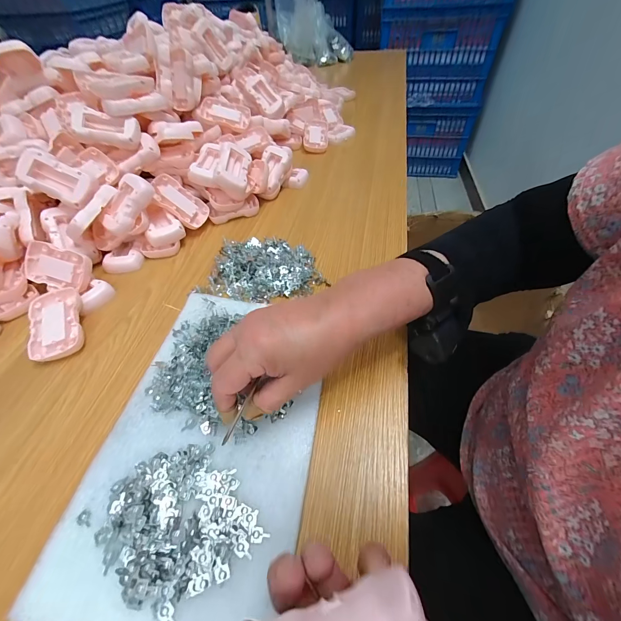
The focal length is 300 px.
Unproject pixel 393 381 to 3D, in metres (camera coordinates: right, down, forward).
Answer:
(0.086, 0.074, 0.316)

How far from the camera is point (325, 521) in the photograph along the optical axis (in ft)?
0.78

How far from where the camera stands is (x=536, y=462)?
0.795 feet

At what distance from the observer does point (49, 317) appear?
0.37 m

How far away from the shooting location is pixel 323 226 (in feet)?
1.64

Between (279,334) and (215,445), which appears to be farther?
(215,445)

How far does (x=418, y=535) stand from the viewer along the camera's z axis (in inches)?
14.40

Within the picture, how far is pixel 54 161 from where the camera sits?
1.370ft

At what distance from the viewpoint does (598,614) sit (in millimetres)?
215

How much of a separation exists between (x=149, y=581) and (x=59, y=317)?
306mm

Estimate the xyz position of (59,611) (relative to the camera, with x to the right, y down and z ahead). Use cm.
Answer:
(-17.0, 20.4, 20.6)

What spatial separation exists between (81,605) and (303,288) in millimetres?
338

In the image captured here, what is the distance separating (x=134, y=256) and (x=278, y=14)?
1.24 metres

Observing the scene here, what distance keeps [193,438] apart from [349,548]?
0.514 ft

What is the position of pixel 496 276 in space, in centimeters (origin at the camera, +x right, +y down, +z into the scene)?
(20.0, -3.6, 32.7)

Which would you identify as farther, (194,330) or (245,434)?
(194,330)

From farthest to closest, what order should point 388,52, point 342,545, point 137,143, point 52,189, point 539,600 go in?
1. point 388,52
2. point 137,143
3. point 52,189
4. point 539,600
5. point 342,545

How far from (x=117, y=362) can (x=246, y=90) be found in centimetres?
62.5

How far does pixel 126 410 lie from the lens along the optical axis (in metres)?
0.30

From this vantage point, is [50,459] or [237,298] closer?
[50,459]

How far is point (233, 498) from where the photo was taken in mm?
245

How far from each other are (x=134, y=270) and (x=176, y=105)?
35.0 cm

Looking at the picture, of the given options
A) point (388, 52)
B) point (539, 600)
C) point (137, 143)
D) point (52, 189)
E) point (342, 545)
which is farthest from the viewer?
point (388, 52)
